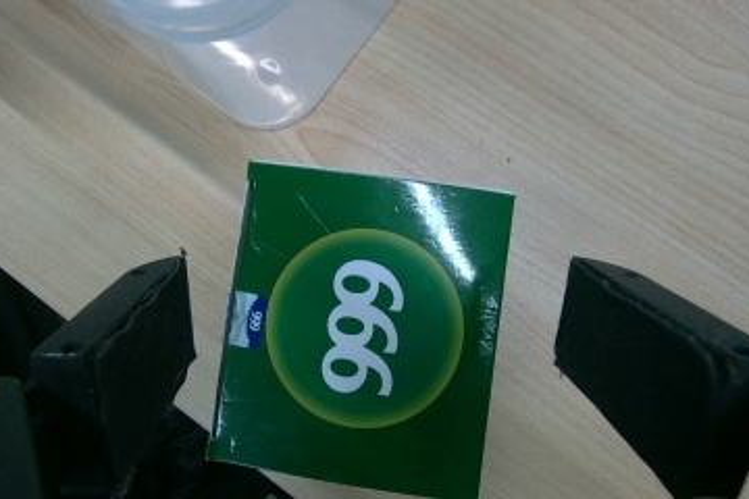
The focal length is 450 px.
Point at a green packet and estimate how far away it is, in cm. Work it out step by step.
Pixel: (363, 314)
Opposite edges: (229, 314), (493, 347)
Apparent size = √((493 - 229)² + (347 - 314)²) = 266 px
Physical size ≈ 7.2 cm
Depth = focal length × physical size / apparent size = 450 × 7.2 / 266 = 12.2 cm
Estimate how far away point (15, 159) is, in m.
0.21
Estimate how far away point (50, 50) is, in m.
0.22
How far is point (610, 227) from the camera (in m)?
0.20
